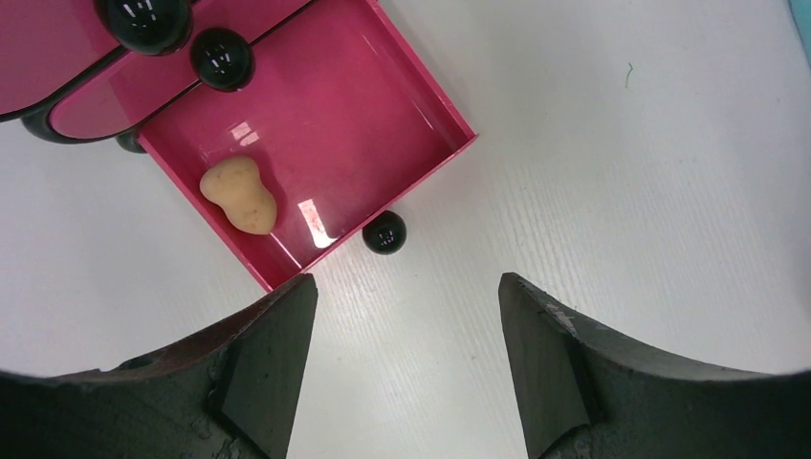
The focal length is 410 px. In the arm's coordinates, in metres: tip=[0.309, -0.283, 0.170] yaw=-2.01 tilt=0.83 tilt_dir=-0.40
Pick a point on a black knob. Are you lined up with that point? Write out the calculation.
Black knob: pixel (221, 48)
Going straight down, the gripper lands at: (416, 244)
Offset right in the picture: about -0.091 m
Offset up in the picture: about 0.104 m
Picture right, in the arm's axes = (cos(yaw), sin(yaw)) = (cos(-2.01), sin(-2.01)) = (-0.425, -0.905)
Picture up, in the arm's axes = (-sin(yaw), cos(yaw)) = (0.905, -0.425)
Move = offset right * picture right + offset up * picture up = -0.091 * (-0.425, -0.905) + 0.104 * (0.905, -0.425) = (0.133, 0.038) m
Goal = tip + move = (0.309, -0.283) + (0.133, 0.038) = (0.442, -0.245) m
Length of the move = sqrt(0.133^2 + 0.038^2) = 0.138 m
Lined up (within 0.02 m)? 0.138 >= 0.02, so no
